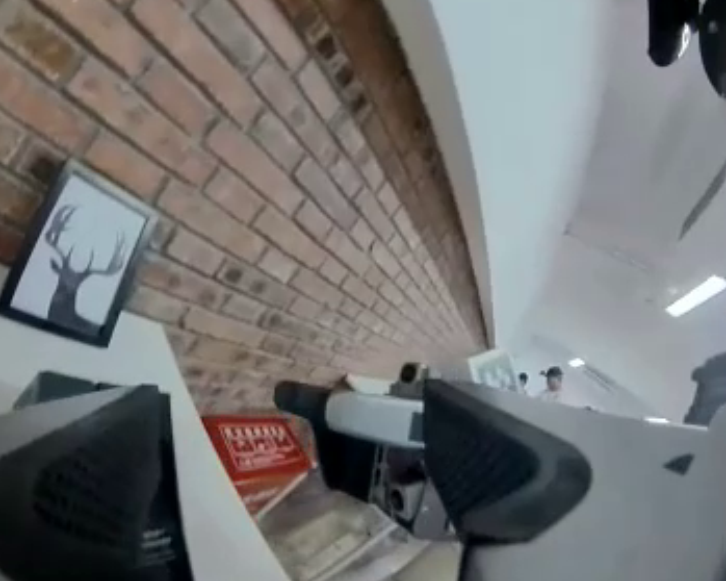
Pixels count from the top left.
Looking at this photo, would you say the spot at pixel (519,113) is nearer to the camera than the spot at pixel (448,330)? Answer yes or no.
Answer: Yes
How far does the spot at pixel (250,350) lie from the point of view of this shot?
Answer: Roughly 28.8 inches
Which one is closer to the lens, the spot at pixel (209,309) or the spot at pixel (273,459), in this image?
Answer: The spot at pixel (209,309)
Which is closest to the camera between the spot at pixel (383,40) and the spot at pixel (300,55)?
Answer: The spot at pixel (300,55)
